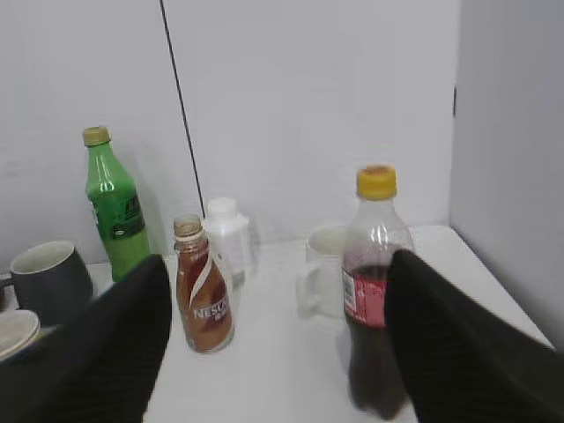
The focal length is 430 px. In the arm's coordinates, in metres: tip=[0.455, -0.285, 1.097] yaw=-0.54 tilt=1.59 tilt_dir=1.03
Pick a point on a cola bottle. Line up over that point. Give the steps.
Cola bottle: at (374, 292)
Spot straight below the gripper: below the picture
Error right in the picture ≈ 0.070 m
Error up in the picture ≈ 0.192 m
Picture right, in the arm's axes = (cos(yaw), sin(yaw)) = (cos(-0.54), sin(-0.54)) = (0.858, -0.514)
Picture up, in the arm's axes = (-sin(yaw), cos(yaw)) = (0.514, 0.858)
Move = error right * picture right + error up * picture up = 0.070 * (0.858, -0.514) + 0.192 * (0.514, 0.858) = (0.159, 0.129) m
New position = tip + move = (0.455, -0.285) + (0.159, 0.129) = (0.614, -0.156) m
Distance to move = sqrt(0.159^2 + 0.129^2) = 0.205 m
Lined up to begin with (within 0.02 m)? 0.205 >= 0.02, so no
